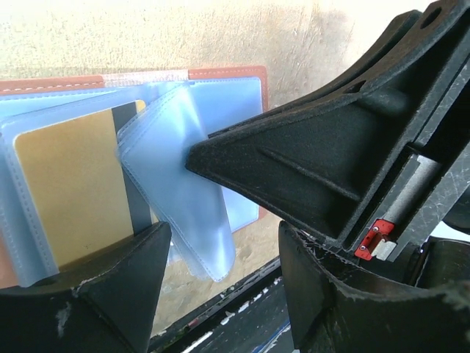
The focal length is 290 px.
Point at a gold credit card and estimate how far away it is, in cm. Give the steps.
Pixel: (90, 206)
Edges: (77, 118), (118, 241)
Span in pixels = √((118 - 77)² + (241 - 118)²) = 130 px
Physical span ≈ 5.8 cm
Distance = focal length · physical span / span in pixels = 290 · 5.8 / 130 = 12.9 cm
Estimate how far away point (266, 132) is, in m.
0.123
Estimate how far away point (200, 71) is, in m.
0.146
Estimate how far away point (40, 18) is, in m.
0.096
